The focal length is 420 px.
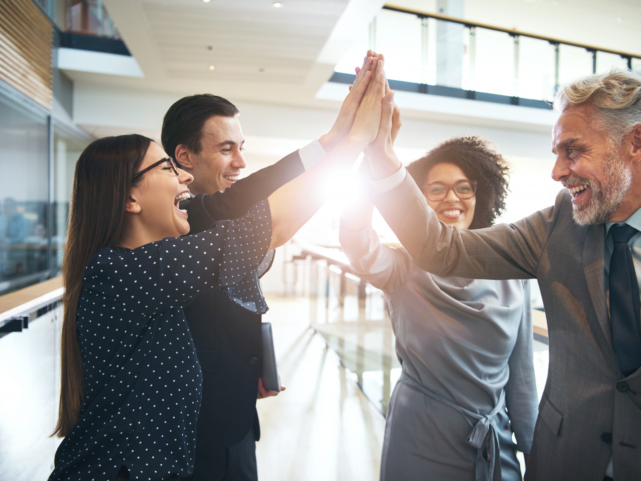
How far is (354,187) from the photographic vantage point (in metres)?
1.38

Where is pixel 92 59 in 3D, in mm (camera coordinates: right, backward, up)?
(-3246, -6061, 2581)

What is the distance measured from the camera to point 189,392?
933mm

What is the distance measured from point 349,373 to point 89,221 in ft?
12.6

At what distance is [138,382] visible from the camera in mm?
907

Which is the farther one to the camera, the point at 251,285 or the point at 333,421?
the point at 333,421

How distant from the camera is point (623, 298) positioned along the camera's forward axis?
99 centimetres

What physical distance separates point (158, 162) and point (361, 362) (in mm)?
3413

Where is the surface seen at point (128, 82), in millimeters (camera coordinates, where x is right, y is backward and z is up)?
(-2946, -6515, 2434)

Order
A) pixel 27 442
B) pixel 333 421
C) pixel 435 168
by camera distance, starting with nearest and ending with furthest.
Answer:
1. pixel 435 168
2. pixel 27 442
3. pixel 333 421

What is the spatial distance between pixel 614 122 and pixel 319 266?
222 inches

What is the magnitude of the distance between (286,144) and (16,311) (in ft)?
21.7

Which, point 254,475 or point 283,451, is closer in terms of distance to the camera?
point 254,475

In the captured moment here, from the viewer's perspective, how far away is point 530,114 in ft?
25.9

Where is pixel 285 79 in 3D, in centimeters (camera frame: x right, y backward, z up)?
(-52, -622, 241)

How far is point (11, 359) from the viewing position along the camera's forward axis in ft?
6.85

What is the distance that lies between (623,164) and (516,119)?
770cm

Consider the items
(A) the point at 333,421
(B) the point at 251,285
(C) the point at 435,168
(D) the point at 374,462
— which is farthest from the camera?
(A) the point at 333,421

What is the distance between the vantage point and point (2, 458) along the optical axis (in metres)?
2.04

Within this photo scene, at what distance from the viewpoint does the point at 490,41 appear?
7827mm

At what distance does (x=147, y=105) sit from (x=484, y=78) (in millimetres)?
6043

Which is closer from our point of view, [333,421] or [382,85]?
[382,85]

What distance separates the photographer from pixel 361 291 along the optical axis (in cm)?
418
